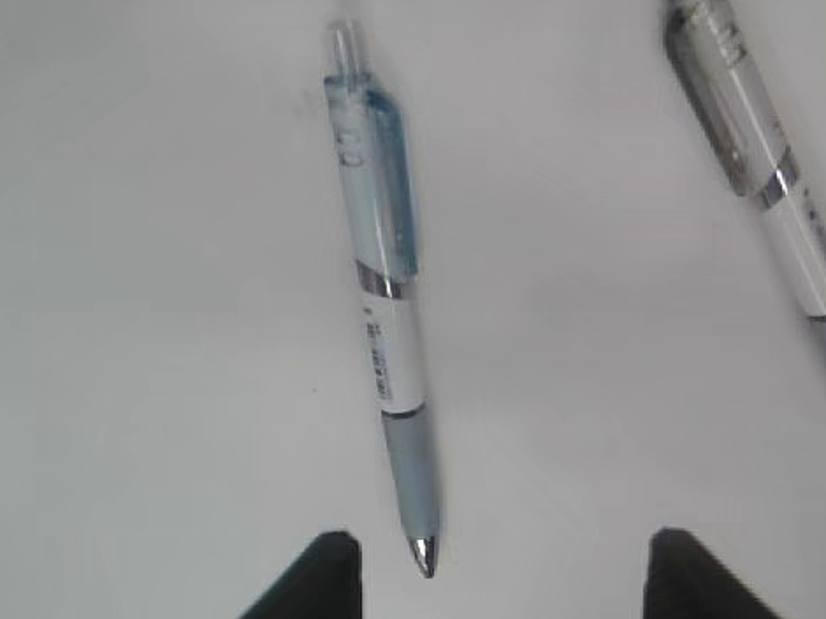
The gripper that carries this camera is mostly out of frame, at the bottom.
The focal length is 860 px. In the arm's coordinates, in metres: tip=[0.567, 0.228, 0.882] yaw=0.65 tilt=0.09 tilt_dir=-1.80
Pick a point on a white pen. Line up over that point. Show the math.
White pen: pixel (707, 48)
Spot straight below the gripper: (530, 314)
Offset right in the picture ≈ 0.037 m
Offset up in the picture ≈ 0.064 m
Picture right, in the arm's axes = (cos(yaw), sin(yaw)) = (cos(0.65), sin(0.65)) = (0.796, 0.605)
Picture up, in the arm's axes = (-sin(yaw), cos(yaw)) = (-0.605, 0.796)
Move = offset right × picture right + offset up × picture up = 0.037 × (0.796, 0.605) + 0.064 × (-0.605, 0.796) = (-0.009, 0.073) m
Target = tip + move = (0.567, 0.228) + (-0.009, 0.073) = (0.558, 0.301) m
Distance to move = √((-0.009)² + 0.073²) = 0.074 m
Lined up before the move (within 0.02 m)? 0.074 ≥ 0.02, so no
